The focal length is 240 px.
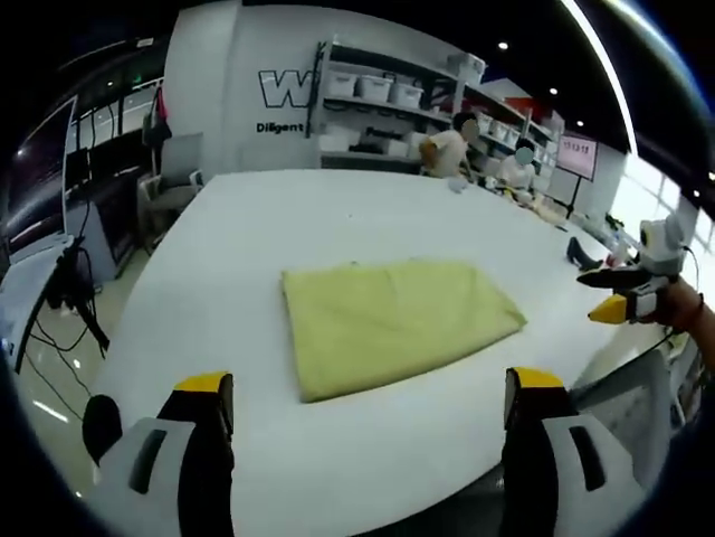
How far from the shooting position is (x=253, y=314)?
0.29m

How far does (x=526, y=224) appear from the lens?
0.88 m

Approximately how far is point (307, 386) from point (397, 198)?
2.324ft

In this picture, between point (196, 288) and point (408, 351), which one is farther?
point (196, 288)

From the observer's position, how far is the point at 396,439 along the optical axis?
18.6 centimetres

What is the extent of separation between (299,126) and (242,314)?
2.62 m

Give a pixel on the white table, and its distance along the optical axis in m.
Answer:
[369,213], 0.644 m

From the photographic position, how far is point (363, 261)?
436 millimetres

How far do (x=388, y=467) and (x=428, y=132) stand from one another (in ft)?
11.35

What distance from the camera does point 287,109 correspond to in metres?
2.08

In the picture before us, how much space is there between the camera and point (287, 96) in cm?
200.2

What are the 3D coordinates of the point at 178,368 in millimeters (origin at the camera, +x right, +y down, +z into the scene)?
(-219, 119, 199)

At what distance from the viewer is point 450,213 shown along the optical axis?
30.15 inches

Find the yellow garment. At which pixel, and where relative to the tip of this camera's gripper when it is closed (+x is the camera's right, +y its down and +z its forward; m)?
(391, 319), offset (0.042, 0.020, 0.198)

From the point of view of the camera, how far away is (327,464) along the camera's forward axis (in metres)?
0.16

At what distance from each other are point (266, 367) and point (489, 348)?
297 millimetres

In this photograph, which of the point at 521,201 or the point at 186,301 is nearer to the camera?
the point at 186,301

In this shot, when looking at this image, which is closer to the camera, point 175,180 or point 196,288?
point 196,288

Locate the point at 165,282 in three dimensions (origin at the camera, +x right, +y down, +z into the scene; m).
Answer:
(-0.344, 0.025, 0.308)
